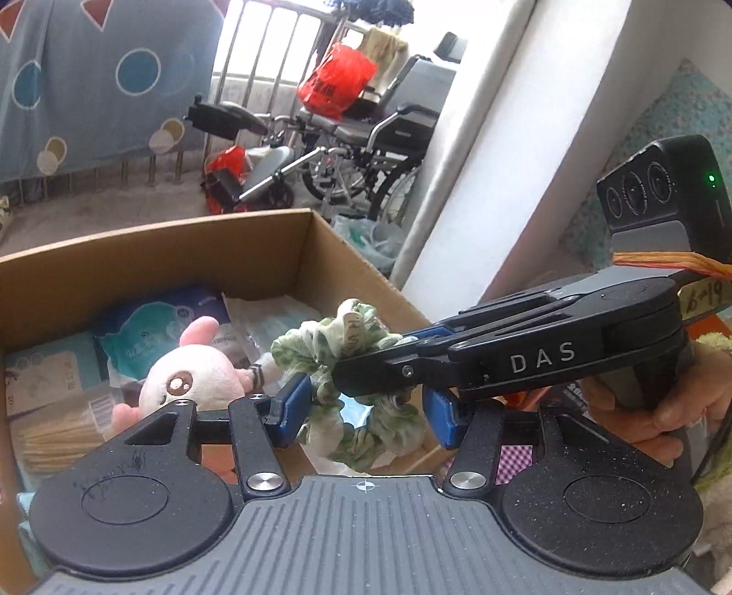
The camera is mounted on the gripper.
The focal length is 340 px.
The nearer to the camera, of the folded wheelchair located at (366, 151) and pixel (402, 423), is pixel (402, 423).
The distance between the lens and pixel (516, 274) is 43.4 in.
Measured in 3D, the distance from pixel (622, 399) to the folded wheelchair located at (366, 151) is 45.4 in.
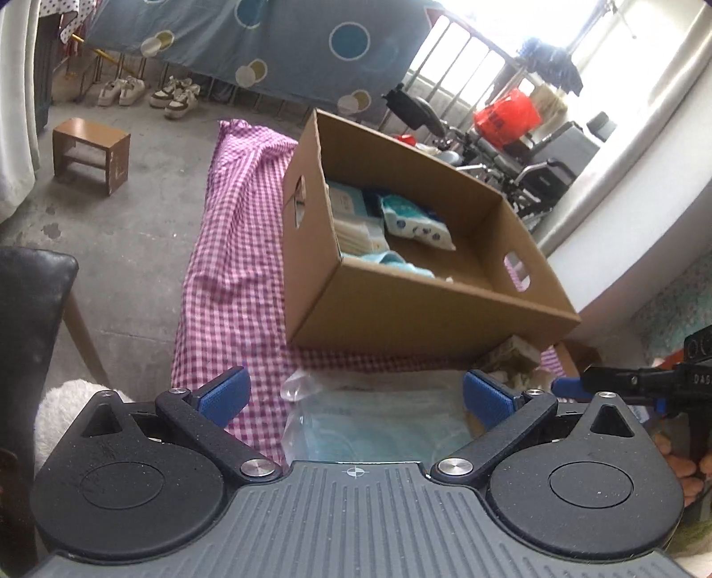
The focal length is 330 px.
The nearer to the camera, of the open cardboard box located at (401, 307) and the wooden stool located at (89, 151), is the open cardboard box.
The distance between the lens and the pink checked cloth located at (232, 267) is 12.3 in.
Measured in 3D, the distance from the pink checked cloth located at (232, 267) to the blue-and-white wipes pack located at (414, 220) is 9.8 in.
